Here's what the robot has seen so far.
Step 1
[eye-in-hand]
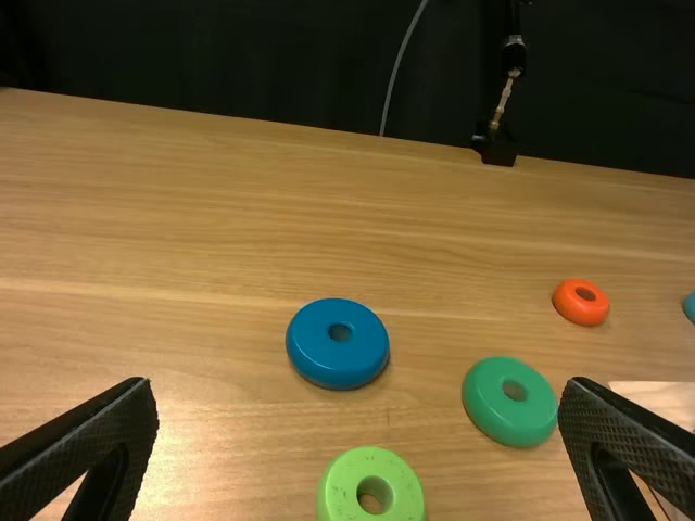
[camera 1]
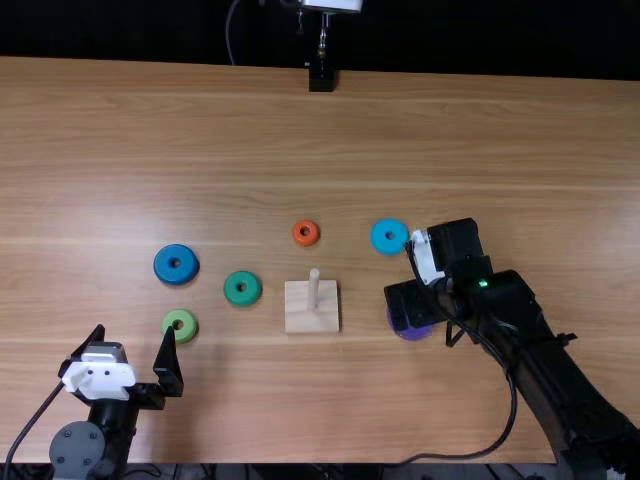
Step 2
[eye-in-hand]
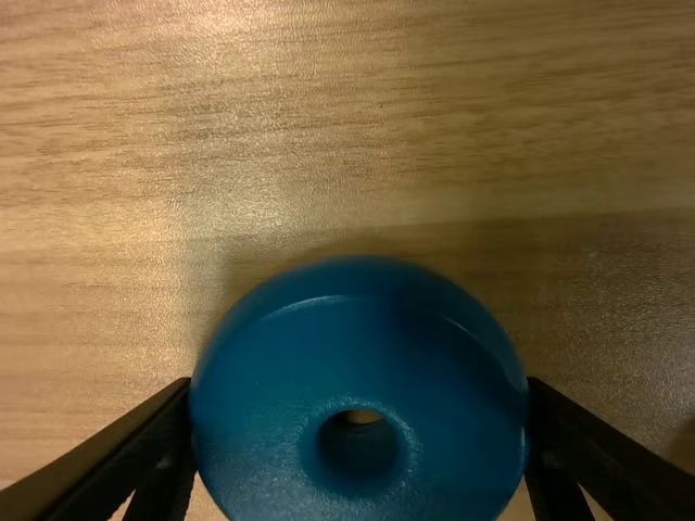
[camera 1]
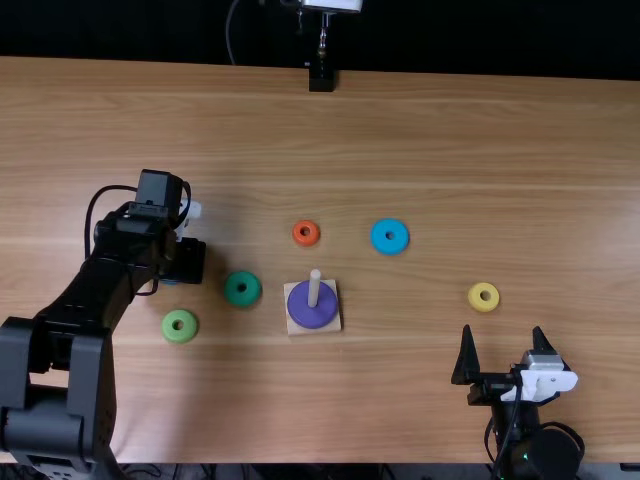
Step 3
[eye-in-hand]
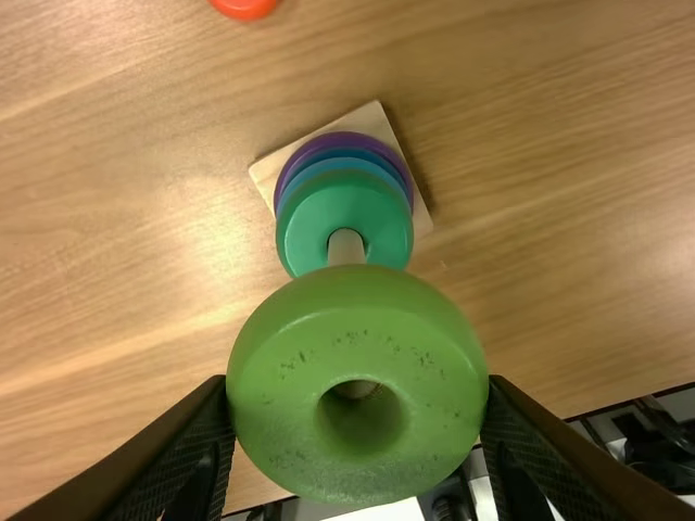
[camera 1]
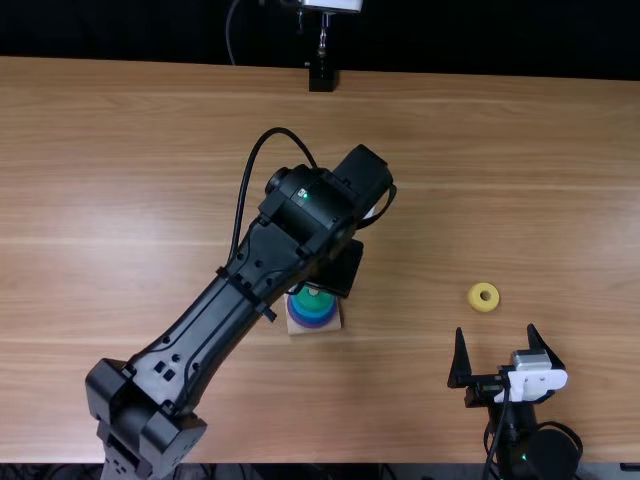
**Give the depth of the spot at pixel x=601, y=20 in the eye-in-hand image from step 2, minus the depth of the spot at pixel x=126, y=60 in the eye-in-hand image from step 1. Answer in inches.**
-21.9 in.

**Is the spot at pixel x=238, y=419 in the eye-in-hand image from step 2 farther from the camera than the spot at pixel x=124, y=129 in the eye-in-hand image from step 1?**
No.

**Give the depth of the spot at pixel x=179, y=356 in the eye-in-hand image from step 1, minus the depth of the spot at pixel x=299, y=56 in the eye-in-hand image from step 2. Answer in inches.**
7.3 in.

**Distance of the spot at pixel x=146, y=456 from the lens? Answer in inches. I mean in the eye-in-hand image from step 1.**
3.1 in.

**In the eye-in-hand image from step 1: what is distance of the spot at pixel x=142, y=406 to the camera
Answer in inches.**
3.0 in.

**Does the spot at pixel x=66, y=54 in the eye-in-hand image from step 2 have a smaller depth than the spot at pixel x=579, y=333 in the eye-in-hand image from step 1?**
Yes.

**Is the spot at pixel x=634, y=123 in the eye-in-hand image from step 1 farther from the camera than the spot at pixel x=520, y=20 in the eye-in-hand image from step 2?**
Yes.

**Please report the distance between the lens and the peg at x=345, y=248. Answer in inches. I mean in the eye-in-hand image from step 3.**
6.2 in.

